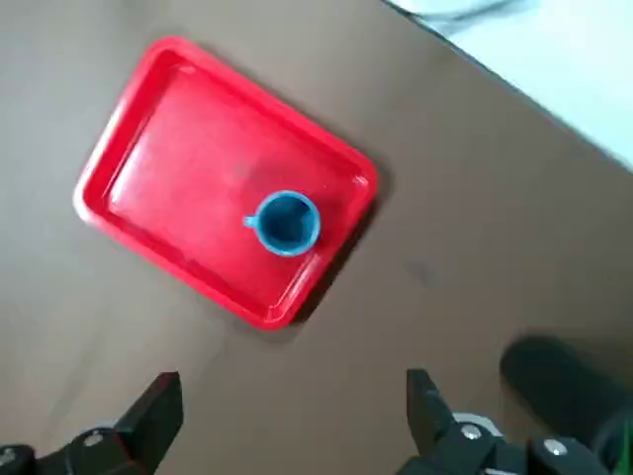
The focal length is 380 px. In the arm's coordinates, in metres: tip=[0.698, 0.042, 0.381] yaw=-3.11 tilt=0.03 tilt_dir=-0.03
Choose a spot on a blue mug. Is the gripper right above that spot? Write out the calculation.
Blue mug: pixel (287, 220)
Where the gripper would land: (319, 250)
Error right in the picture ≈ -0.044 m
Error up in the picture ≈ 0.038 m
Picture right, in the arm's axes = (cos(yaw), sin(yaw)) = (cos(-3.11), sin(-3.11)) = (-1.000, -0.032)
Picture up, in the arm's axes = (-sin(yaw), cos(yaw)) = (0.032, -1.000)
Move = error right × picture right + error up × picture up = -0.044 × (-1.000, -0.032) + 0.038 × (0.032, -1.000) = (0.045, -0.037) m
Goal = tip + move = (0.698, 0.042) + (0.045, -0.037) = (0.743, 0.005) m
Length of the move = √(0.045² + (-0.037)²) = 0.058 m
Lined up (within 0.02 m)? 0.058 ≥ 0.02, so no
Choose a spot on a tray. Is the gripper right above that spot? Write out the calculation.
Tray: pixel (196, 143)
Where the gripper would land: (319, 250)
Error right in the picture ≈ -0.165 m
Error up in the picture ≈ 0.141 m
Picture right, in the arm's axes = (cos(yaw), sin(yaw)) = (cos(-3.11), sin(-3.11)) = (-1.000, -0.032)
Picture up, in the arm's axes = (-sin(yaw), cos(yaw)) = (0.032, -1.000)
Move = error right × picture right + error up × picture up = -0.165 × (-1.000, -0.032) + 0.141 × (0.032, -1.000) = (0.170, -0.136) m
Goal = tip + move = (0.698, 0.042) + (0.170, -0.136) = (0.868, -0.094) m
Length of the move = √(0.170² + (-0.136)²) = 0.218 m
Lined up (within 0.02 m)? 0.218 ≥ 0.02, so no
